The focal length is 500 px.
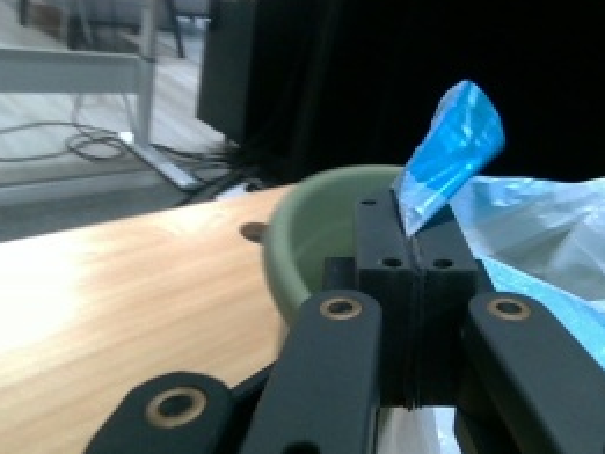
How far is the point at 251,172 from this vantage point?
213.6 centimetres

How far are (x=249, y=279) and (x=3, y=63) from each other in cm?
157.7

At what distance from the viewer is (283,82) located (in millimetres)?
1874

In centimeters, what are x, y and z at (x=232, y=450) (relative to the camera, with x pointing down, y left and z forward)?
(2.8, 0.8, 6.2)

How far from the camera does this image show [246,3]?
176.9 cm

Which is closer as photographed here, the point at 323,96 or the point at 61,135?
the point at 323,96

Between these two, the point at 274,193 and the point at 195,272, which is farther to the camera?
the point at 274,193

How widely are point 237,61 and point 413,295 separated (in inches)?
76.96

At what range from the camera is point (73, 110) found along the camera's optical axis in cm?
239.8

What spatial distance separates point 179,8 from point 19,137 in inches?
83.26

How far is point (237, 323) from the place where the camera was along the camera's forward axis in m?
0.444

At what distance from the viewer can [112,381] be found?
0.365 m

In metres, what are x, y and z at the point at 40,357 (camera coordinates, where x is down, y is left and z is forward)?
(0.093, 0.182, 0.372)

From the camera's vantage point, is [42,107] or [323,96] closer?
[323,96]

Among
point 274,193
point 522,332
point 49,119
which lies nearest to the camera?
point 522,332

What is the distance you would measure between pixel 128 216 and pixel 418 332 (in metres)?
1.773

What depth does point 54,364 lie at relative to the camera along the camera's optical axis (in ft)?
1.209

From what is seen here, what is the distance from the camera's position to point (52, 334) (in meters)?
0.392

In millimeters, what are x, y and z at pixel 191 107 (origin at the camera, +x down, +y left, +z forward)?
(-637, 583, 2804)

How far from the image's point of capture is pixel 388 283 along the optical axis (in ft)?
0.281

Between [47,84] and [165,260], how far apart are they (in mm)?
1577

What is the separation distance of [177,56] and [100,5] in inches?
32.78

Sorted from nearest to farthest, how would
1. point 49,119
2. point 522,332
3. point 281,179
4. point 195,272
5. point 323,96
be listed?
point 522,332
point 195,272
point 323,96
point 281,179
point 49,119
